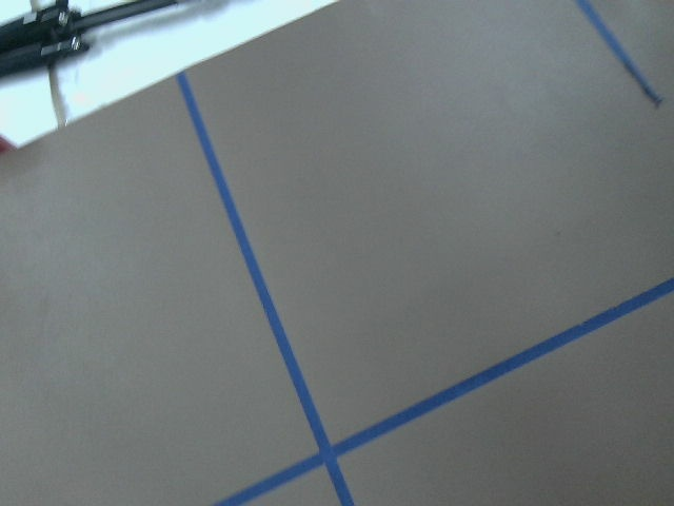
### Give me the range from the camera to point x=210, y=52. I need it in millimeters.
597 millimeters from the camera.

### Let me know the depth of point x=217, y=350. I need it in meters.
About 0.457 meters.

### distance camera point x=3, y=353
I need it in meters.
The depth is 0.482 meters.

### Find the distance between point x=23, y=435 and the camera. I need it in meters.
Estimated at 0.455 meters.

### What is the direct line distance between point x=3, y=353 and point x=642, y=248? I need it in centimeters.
61.6 centimeters or so.

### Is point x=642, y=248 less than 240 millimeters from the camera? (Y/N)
N

